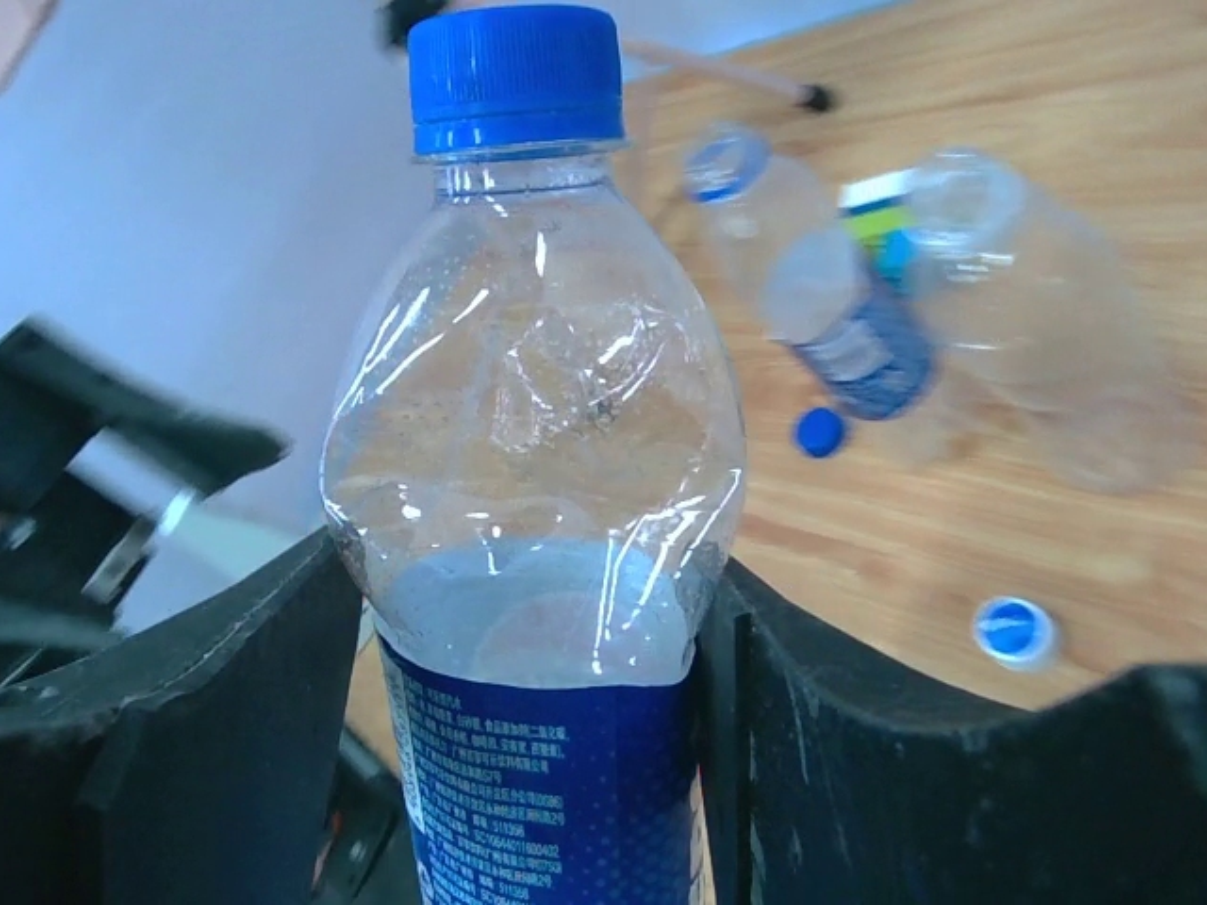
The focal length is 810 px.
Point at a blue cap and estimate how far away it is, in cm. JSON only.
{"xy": [513, 65], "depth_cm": 10.3}
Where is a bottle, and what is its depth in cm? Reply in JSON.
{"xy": [536, 444], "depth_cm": 10.6}
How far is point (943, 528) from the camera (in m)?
0.416
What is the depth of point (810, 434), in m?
0.485
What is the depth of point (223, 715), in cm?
8.6
